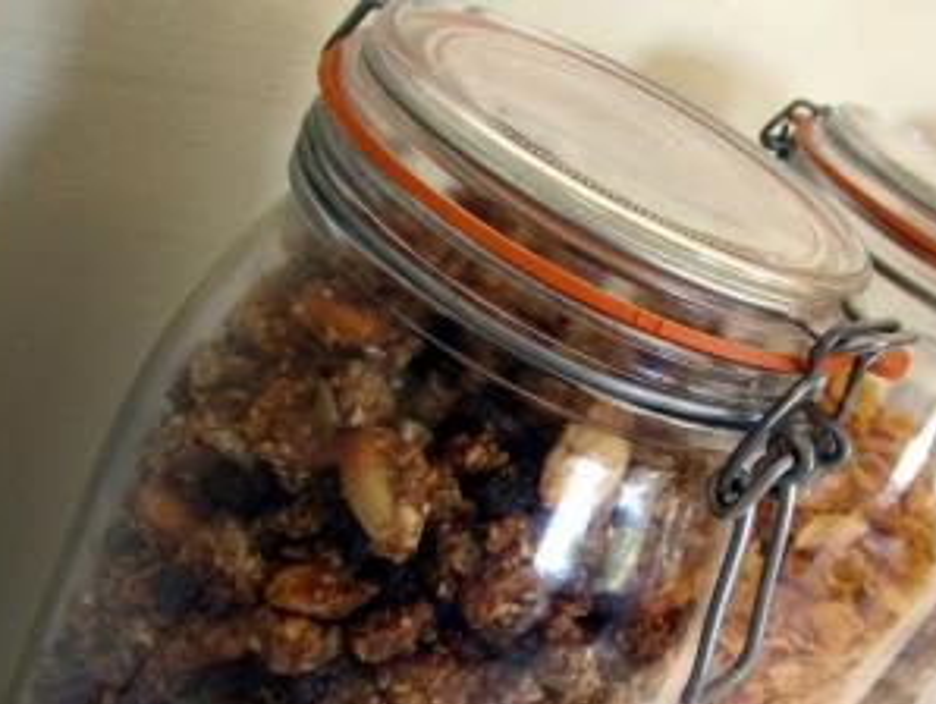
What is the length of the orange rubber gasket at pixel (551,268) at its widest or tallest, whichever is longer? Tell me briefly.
Measured end to end, the orange rubber gasket at pixel (551,268) is approximately 10.8 centimeters.
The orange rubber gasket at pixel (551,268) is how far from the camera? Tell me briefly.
Measured from the camera, the orange rubber gasket at pixel (551,268) is 28.6 centimeters away.
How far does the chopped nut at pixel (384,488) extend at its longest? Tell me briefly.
A ruler laid along the chopped nut at pixel (384,488) would read about 2.3 centimeters.
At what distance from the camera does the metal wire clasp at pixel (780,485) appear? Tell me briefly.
The depth of the metal wire clasp at pixel (780,485) is 31.2 centimeters.
